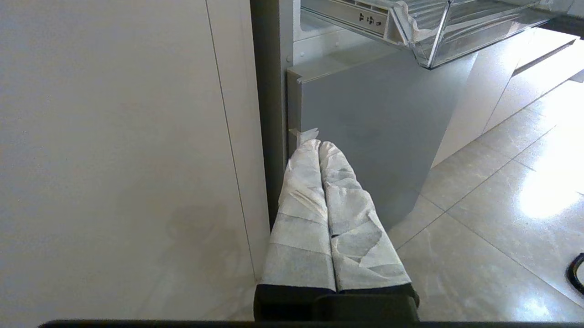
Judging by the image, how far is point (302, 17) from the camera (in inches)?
22.55

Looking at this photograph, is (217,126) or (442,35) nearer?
(442,35)

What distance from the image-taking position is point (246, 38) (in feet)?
1.708

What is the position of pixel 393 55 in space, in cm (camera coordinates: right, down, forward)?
(22.7, -24.9, 66.1)

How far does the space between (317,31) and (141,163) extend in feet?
1.381

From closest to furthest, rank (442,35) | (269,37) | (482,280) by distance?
(442,35), (269,37), (482,280)

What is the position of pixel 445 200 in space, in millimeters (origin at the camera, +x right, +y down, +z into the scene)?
(788, 170, 1516)

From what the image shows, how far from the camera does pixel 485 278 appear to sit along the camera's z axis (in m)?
1.252

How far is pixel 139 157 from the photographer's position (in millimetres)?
512

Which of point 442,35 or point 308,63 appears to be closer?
point 442,35

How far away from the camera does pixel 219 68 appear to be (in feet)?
1.694

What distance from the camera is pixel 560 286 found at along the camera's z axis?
1.185 metres

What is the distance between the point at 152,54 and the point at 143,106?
0.273ft

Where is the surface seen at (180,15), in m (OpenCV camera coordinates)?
(-0.160, -0.218, 0.427)

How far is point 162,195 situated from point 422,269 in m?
1.138

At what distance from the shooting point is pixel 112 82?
0.424 meters

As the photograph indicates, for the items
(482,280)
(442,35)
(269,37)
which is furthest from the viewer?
(482,280)

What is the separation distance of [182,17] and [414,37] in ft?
1.082

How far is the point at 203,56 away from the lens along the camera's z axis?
0.484 meters

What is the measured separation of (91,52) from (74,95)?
2.46 inches

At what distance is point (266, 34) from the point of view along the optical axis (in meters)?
0.561

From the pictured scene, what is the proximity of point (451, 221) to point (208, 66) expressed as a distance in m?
1.375

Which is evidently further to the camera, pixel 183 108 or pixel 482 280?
pixel 482 280
